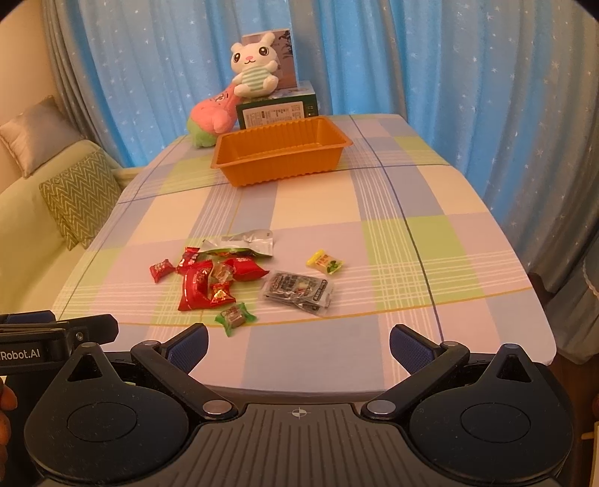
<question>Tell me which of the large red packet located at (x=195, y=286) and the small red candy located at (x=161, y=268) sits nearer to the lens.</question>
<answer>The large red packet.</answer>
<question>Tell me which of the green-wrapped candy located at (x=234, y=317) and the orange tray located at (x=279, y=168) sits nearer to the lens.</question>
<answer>The green-wrapped candy.</answer>
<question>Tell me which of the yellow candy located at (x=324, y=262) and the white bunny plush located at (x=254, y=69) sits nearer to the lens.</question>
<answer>The yellow candy.</answer>
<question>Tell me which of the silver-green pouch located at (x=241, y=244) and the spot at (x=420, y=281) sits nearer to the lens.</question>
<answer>The spot at (x=420, y=281).</answer>
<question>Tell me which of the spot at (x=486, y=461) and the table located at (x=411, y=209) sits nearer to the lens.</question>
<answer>The spot at (x=486, y=461).</answer>
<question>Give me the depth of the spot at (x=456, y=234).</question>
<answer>Roughly 39.3 centimeters.</answer>
